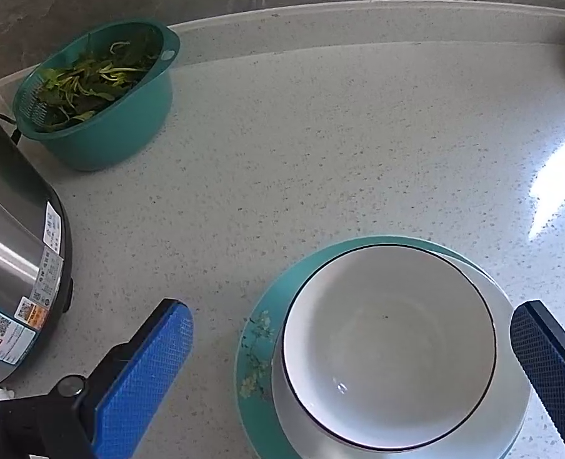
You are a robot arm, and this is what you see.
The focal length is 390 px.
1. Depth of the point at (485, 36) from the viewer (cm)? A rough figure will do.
49 cm from the camera.
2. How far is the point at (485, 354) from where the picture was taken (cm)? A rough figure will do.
Maybe 19 cm.
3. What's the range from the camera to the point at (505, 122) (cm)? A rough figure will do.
Somewhere near 41 cm.
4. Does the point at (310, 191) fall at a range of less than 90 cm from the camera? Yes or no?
yes
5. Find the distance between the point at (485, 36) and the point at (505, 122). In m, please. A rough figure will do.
That's roughly 0.19 m.
